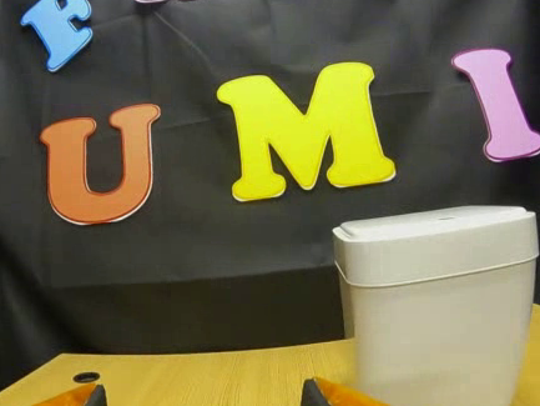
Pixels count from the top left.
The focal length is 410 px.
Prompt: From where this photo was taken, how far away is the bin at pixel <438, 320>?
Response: approx. 11.7 inches

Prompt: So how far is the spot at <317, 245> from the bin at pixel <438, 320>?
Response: approx. 17.2 inches

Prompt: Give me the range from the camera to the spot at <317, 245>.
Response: approx. 28.7 inches

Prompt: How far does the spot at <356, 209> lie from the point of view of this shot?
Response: approx. 29.2 inches

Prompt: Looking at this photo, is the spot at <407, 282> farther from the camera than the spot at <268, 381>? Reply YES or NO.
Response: NO

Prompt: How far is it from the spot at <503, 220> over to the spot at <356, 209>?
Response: approx. 18.0 inches

